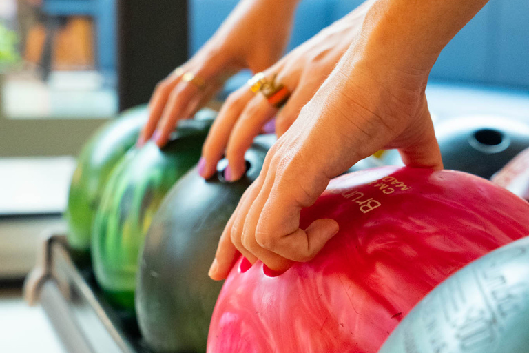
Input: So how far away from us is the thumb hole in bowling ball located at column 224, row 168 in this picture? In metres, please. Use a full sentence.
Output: The distance between the lens and the thumb hole in bowling ball located at column 224, row 168 is 0.823 m.
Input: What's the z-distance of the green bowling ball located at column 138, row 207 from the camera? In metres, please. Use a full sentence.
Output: The camera depth at the green bowling ball located at column 138, row 207 is 0.917 m.
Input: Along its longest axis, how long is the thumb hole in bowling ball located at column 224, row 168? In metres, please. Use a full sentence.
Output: At full length, the thumb hole in bowling ball located at column 224, row 168 measures close to 0.030 m.
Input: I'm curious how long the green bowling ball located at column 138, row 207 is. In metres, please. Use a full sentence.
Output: The true length of the green bowling ball located at column 138, row 207, not its pixel size, is 0.187 m.
